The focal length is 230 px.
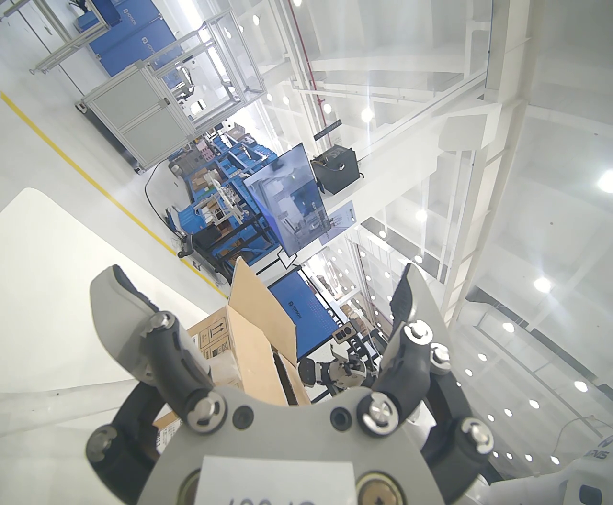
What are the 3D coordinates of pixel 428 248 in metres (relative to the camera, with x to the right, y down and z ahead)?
(3.200, -0.176, 5.354)

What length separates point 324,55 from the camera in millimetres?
4751

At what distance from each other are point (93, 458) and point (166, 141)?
337.4 centimetres

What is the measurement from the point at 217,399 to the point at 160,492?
0.080 feet

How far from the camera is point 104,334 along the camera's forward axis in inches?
3.56

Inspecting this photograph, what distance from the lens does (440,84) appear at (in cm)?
332.1

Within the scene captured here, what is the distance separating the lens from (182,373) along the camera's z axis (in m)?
0.078

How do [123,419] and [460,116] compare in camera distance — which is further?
[460,116]

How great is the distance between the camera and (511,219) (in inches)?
155.35

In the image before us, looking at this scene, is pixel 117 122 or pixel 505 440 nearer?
pixel 117 122

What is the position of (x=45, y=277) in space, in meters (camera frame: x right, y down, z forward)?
(-0.332, 0.028, 0.284)

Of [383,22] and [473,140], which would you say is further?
[383,22]

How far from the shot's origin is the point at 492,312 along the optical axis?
4.997 m

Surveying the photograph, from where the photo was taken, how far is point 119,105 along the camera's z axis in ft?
7.628

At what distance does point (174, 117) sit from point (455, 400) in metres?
3.395

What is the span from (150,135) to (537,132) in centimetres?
504.3

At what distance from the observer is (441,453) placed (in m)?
0.064
